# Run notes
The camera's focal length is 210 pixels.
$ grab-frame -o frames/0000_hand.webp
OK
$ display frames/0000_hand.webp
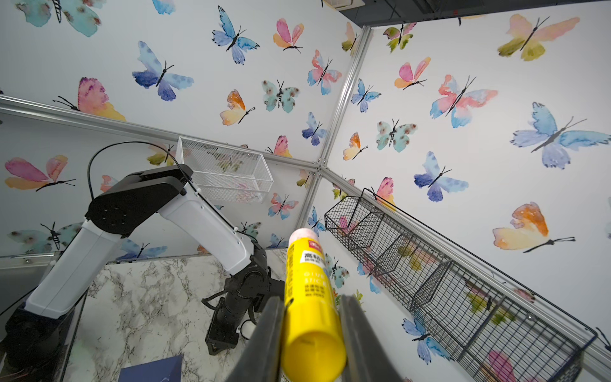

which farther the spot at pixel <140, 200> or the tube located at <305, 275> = spot at pixel <140, 200>
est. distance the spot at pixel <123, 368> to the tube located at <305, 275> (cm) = 60.9
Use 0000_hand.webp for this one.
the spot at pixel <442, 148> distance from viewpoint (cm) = 61.3
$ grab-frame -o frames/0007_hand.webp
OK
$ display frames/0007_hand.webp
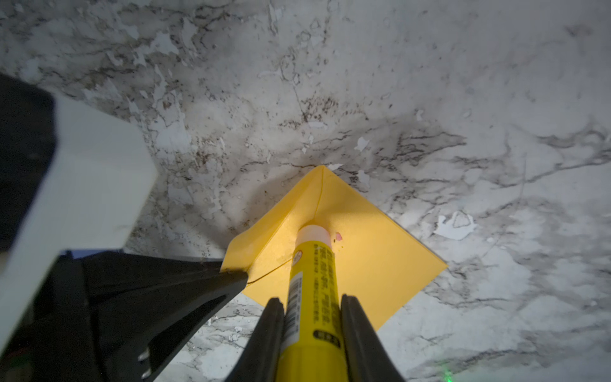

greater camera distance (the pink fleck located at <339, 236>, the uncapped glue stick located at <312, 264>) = pink fleck
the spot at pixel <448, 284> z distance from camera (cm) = 15.6
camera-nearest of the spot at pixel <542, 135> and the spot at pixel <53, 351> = spot at pixel <53, 351>
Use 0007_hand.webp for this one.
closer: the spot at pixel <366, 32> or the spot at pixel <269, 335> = spot at pixel <269, 335>
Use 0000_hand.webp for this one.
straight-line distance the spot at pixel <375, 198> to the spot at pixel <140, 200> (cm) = 66.6
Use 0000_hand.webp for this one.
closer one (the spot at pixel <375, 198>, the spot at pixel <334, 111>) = spot at pixel <375, 198>
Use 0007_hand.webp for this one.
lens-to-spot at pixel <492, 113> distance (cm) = 12.1
